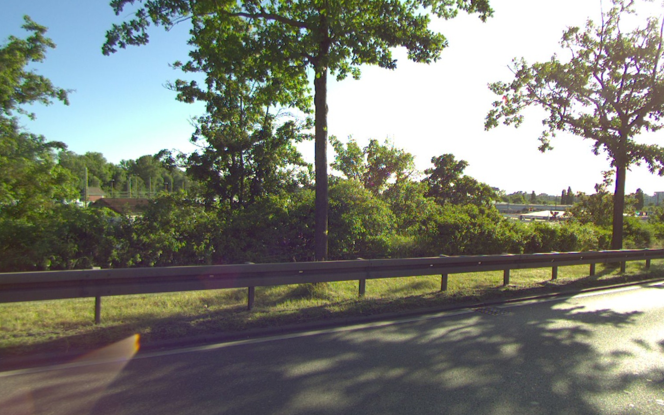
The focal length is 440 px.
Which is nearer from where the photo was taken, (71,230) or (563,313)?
(563,313)

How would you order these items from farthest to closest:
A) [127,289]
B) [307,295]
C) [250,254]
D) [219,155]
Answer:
[219,155], [250,254], [307,295], [127,289]

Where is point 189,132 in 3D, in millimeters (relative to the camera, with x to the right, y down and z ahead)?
(-3849, -1945, 11649)

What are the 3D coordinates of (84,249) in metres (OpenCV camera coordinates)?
(-4.99, 0.81, 8.57)

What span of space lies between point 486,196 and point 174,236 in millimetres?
19765

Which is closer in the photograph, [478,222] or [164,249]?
[164,249]

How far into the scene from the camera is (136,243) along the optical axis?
920 cm

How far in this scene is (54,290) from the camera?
4589 millimetres

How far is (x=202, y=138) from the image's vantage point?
13.2 meters

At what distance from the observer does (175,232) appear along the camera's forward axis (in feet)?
31.9

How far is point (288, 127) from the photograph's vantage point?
1267 cm

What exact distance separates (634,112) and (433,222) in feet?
23.1

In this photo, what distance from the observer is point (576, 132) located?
1460cm

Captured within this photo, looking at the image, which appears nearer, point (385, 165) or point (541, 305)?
point (541, 305)

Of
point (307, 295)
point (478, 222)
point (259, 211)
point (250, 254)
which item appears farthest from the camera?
point (478, 222)

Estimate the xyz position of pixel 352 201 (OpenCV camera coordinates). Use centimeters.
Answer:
(59, -15, 1269)

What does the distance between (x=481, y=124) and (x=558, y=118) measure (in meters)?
2.54

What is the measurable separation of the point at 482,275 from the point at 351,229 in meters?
3.46

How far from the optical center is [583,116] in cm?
1394

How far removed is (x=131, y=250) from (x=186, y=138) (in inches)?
147

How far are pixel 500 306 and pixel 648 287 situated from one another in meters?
5.37

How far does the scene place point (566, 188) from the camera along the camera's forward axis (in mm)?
31718

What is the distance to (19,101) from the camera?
12.6 meters
